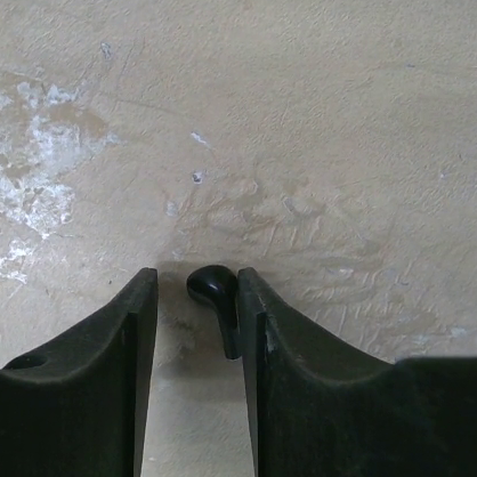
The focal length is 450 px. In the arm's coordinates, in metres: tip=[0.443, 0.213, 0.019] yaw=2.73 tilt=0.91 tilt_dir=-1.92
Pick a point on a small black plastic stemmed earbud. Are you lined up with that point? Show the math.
Small black plastic stemmed earbud: at (210, 284)
Where the gripper would land if lowered vertically: (198, 278)
Gap right in the image ≈ 0.004 m
Gap up in the image ≈ -0.002 m
Image right, in the arm's axes = (cos(yaw), sin(yaw)) = (cos(2.73), sin(2.73)) = (-0.916, 0.400)
Image up, in the arm's axes = (-sin(yaw), cos(yaw)) = (-0.400, -0.916)
Move = gap right × image right + gap up × image up = 0.004 × (-0.916, 0.400) + (-0.002) × (-0.400, -0.916) = (-0.003, 0.003) m
Target = tip + move = (0.443, 0.213) + (-0.003, 0.003) = (0.440, 0.216) m
Length of the move = √((-0.003)² + 0.003²) = 0.004 m
Lined up (within 0.02 m)? 0.004 < 0.02, so yes
